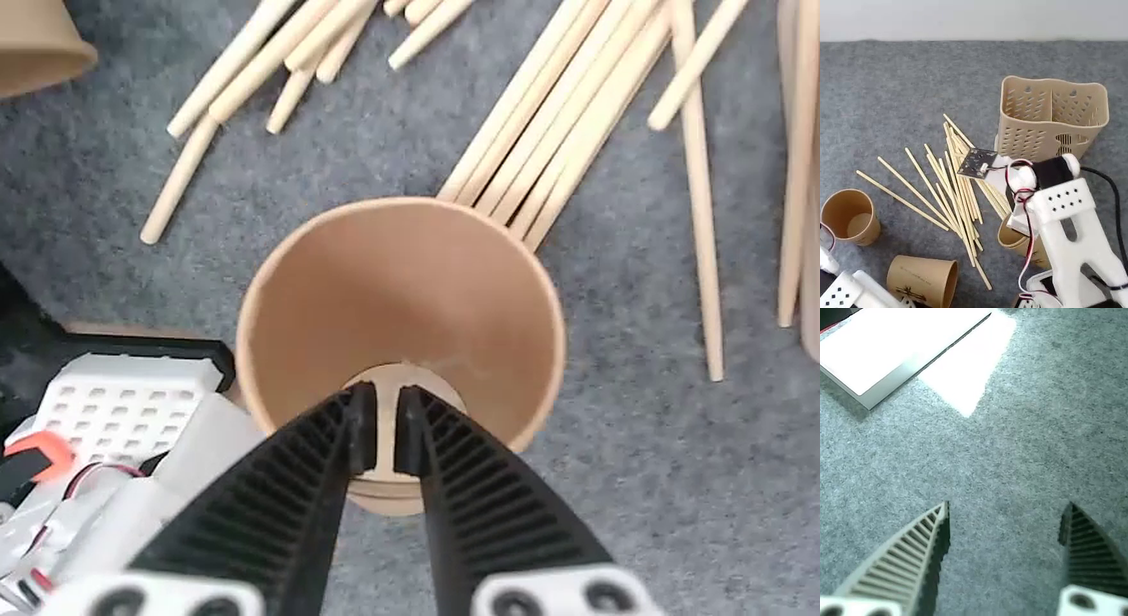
The spot at x=265, y=242 — depth in centimetres? Just the number.
Answer:
20.0
Say which is more distant from the camera: the spot at x=671, y=390 or the spot at x=661, y=551.
Answer:
spot at x=661, y=551
The spot at x=722, y=23 — depth in centimetres? Just the number.
Answer:
15.1
So how far is the spot at x=265, y=242 from the spot at x=722, y=23 in centimetres? Just the number.
Answer:
15.0
Need the closer of the spot at x=359, y=391 and the spot at x=565, y=318 to the camera.
Answer:
spot at x=359, y=391
